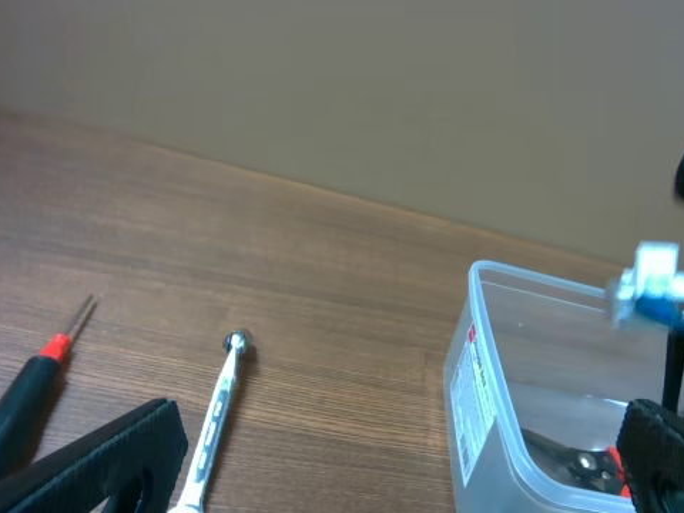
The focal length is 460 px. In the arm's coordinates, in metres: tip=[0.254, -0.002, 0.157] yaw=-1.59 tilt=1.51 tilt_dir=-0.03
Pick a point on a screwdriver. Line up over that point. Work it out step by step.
Screwdriver: at (13, 415)
Going straight down, the gripper lands: below the picture
Offset right in the picture ≈ -0.160 m
Offset up in the picture ≈ 0.094 m
Picture right, in the arm's axes = (cos(yaw), sin(yaw)) = (cos(-1.59), sin(-1.59)) = (-0.019, -1.000)
Picture up, in the arm's axes = (-sin(yaw), cos(yaw)) = (1.000, -0.019)
Move = offset right · picture right + offset up · picture up = -0.160 · (-0.019, -1.000) + 0.094 · (1.000, -0.019) = (0.097, 0.158) m
Target = tip + move = (0.254, -0.002) + (0.097, 0.158) = (0.351, 0.156) m
Length of the move = √(0.097² + 0.158²) = 0.185 m
Lined up to begin with (within 0.02 m)? 0.185 ≥ 0.02, so no
